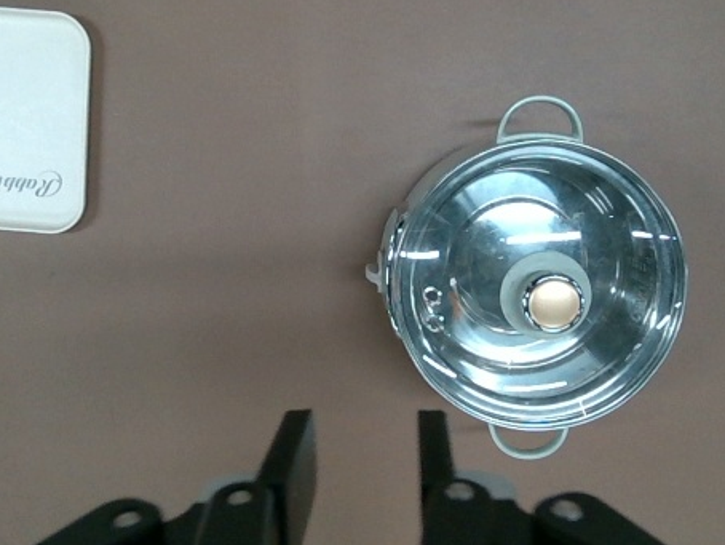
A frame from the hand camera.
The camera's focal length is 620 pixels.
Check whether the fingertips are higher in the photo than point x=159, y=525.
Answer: yes
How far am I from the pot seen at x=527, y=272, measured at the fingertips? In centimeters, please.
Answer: 31.1cm
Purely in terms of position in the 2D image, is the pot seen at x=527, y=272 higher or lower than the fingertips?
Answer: higher
